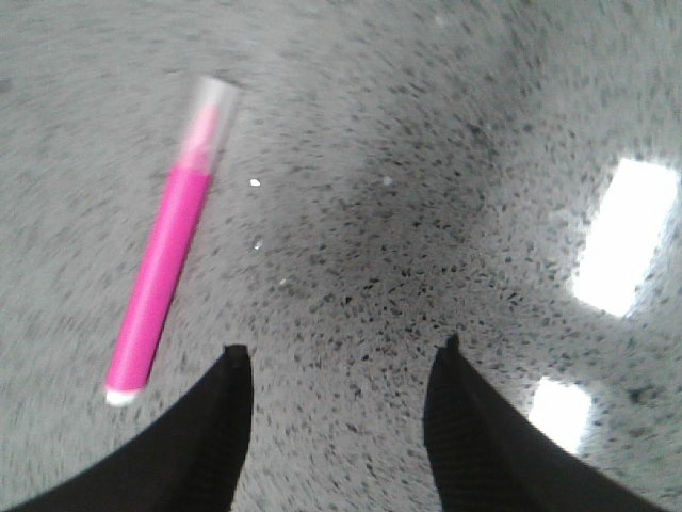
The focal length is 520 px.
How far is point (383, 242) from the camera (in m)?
0.190
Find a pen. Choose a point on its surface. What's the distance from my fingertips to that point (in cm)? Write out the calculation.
Where the fingertips would meet: at (339, 384), depth ≈ 11.6 cm
Pen: at (211, 114), depth ≈ 21.0 cm
Forward = object depth - fingertip depth = 21.0 - 11.6 = 9.4 cm
Right of the fingertips ≈ -5.1 cm
Down from the fingertips ≈ -8.1 cm
Straight-line distance = √(forward² + right² + down²) = √(9.4² + (-5.1)² + (-8.1)²) = 13.4 cm
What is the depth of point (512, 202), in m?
0.176
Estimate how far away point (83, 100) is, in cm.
23.0
